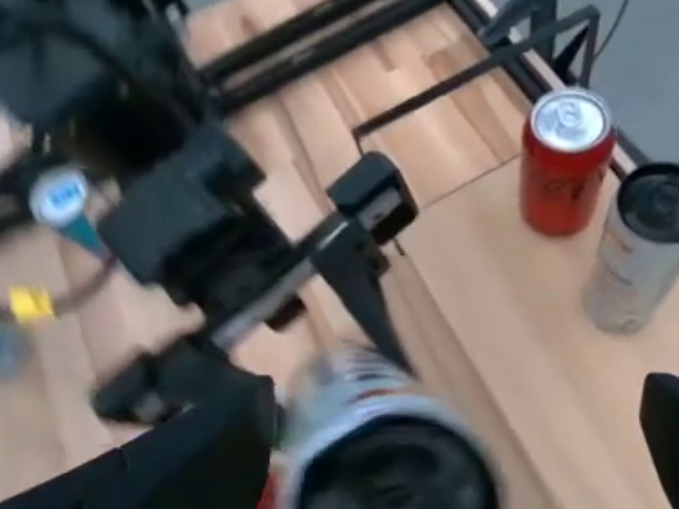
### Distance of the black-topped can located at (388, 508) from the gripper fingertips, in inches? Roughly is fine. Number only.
2

